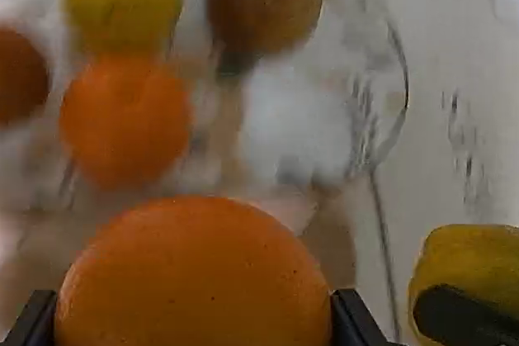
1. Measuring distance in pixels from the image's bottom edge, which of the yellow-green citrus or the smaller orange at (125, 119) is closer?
The yellow-green citrus.
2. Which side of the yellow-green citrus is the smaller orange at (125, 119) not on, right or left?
Right.
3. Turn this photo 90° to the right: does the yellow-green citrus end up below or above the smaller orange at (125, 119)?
Below.
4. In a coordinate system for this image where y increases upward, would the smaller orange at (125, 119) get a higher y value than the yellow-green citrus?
Yes.
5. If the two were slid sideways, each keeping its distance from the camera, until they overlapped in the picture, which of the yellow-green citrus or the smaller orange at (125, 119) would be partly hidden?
The smaller orange.
